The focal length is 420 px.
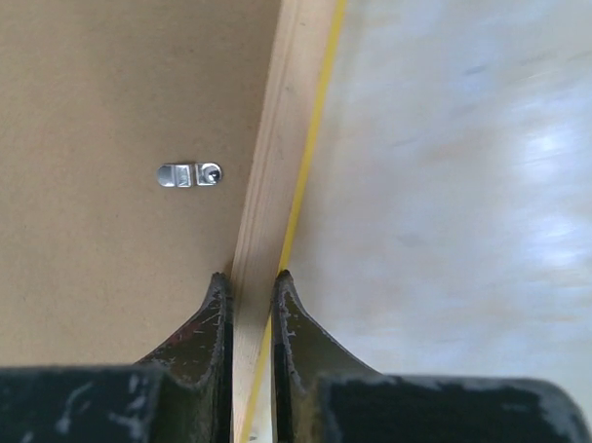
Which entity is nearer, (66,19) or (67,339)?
(66,19)

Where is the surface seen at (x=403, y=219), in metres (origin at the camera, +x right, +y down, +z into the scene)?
(0.035, -0.001, 0.141)

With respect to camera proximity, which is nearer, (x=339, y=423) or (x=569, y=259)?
(x=339, y=423)

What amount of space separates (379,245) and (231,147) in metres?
0.060

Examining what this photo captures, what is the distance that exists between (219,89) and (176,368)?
95 millimetres

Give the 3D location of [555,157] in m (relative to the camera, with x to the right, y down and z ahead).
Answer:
(0.076, -0.019, 0.129)

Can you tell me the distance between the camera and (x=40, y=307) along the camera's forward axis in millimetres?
164

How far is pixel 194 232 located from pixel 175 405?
11.7 cm

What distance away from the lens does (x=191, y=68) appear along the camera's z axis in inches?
5.33

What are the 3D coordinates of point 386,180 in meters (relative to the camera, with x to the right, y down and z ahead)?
(0.029, -0.013, 0.139)

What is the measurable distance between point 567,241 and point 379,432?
0.130 metres

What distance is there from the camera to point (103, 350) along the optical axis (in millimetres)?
165

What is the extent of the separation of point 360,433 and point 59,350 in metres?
0.176

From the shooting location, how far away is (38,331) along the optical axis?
6.57 inches

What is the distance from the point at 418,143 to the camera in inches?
5.32

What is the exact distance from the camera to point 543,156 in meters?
0.129

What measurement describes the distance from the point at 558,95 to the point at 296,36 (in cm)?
7.7

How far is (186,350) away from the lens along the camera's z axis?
80mm

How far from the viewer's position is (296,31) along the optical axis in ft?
0.413

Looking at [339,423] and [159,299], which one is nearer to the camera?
[339,423]

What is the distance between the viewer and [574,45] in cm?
12.1

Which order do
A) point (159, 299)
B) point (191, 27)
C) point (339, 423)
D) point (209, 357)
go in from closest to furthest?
point (339, 423) < point (209, 357) < point (191, 27) < point (159, 299)

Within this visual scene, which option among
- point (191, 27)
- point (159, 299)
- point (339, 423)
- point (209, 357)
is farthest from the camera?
point (159, 299)
